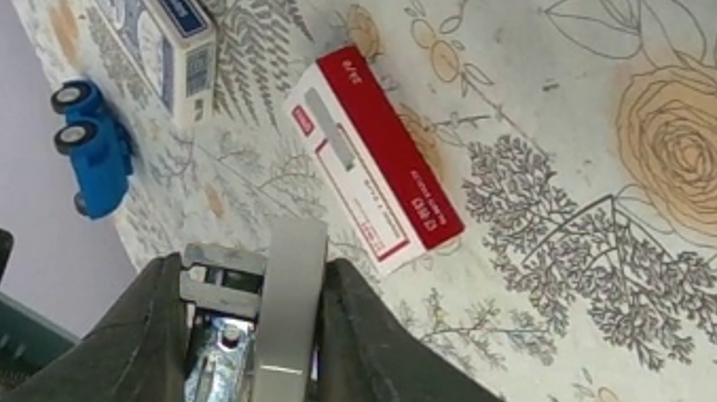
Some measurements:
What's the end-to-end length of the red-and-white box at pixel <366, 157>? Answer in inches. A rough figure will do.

3 in

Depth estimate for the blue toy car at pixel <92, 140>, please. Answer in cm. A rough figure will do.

56 cm

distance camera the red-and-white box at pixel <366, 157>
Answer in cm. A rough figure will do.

28 cm

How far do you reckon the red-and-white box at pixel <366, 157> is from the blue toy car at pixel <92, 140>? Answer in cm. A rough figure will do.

31 cm

